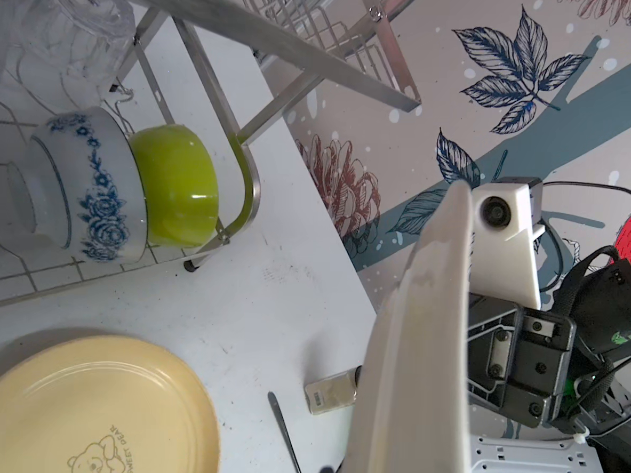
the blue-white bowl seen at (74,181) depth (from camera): 243 millimeters
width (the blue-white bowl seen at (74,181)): 87 millimeters
